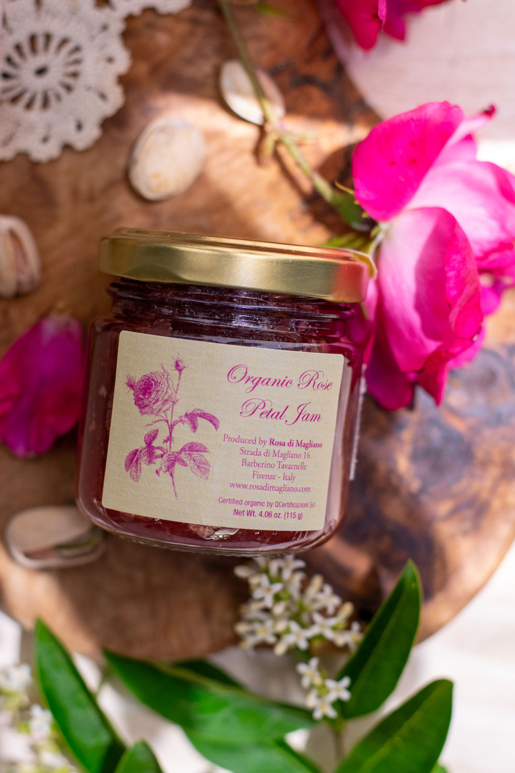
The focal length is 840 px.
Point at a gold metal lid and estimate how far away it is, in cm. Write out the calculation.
Position in the image: (235, 263)
Edge pixels: (100, 249), (367, 277)
Span in the image = √((367 - 100)² + (277 - 249)²) = 268 px
Actual span ≈ 5.3 cm
Depth = focal length × actual span / span in the image = 840 × 5.3 / 268 = 16.6 cm
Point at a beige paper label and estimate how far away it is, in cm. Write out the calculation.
Position in the image: (222, 433)
Edge pixels: (111, 426), (333, 440)
Span in the image = √((333 - 111)² + (440 - 426)²) = 222 px
Actual span ≈ 4.5 cm
Depth = focal length × actual span / span in the image = 840 × 4.5 / 222 = 17.0 cm
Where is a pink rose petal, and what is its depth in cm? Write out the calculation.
Position in the image: (427, 287)
Edge pixels: (419, 370), (427, 209)
Span in the image = √((427 - 419)² + (370 - 209)²) = 161 px
Actual span ≈ 3.6 cm
Depth = focal length × actual span / span in the image = 840 × 3.6 / 161 = 18.8 cm
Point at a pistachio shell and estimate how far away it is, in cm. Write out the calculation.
Position in the image: (52, 538)
Edge pixels: (5, 536), (103, 540)
Span in the image = √((103 - 5)² + (540 - 536)²) = 98 px
Actual span ≈ 2.5 cm
Depth = focal length × actual span / span in the image = 840 × 2.5 / 98 = 21.4 cm
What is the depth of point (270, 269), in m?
0.163
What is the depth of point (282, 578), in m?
0.212
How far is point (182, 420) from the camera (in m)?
0.166
